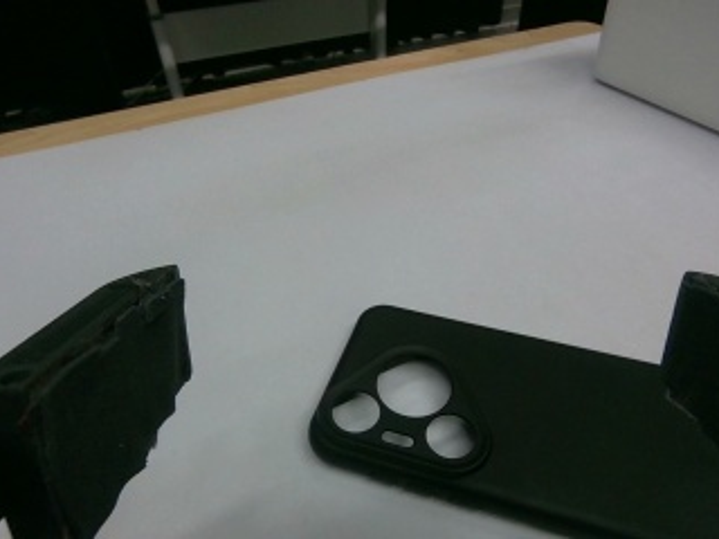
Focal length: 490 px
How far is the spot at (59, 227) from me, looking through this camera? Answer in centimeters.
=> about 28.7 centimeters
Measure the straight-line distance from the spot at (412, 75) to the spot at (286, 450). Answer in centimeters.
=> about 38.3 centimeters
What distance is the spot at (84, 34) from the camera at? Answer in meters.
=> about 1.415 meters
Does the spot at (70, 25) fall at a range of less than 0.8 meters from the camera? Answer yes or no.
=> no
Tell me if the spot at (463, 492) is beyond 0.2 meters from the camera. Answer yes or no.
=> no
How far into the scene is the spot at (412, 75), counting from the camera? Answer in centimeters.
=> about 45.8 centimeters
